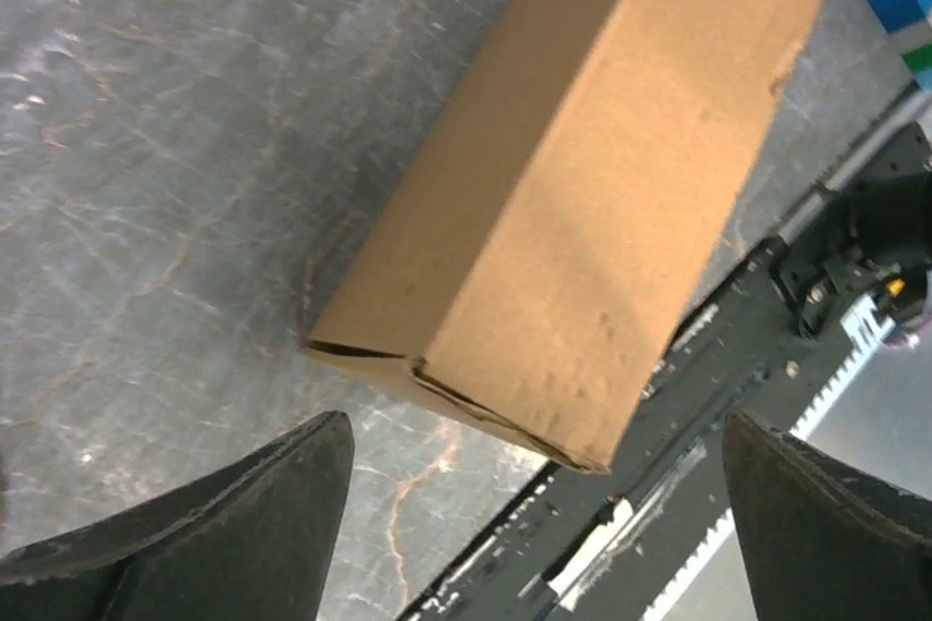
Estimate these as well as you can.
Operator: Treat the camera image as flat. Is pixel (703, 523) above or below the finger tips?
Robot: below
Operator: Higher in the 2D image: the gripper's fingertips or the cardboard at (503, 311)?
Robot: the cardboard at (503, 311)
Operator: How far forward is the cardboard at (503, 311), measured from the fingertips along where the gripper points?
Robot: 1.2 inches
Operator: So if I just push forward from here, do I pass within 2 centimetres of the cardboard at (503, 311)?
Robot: yes
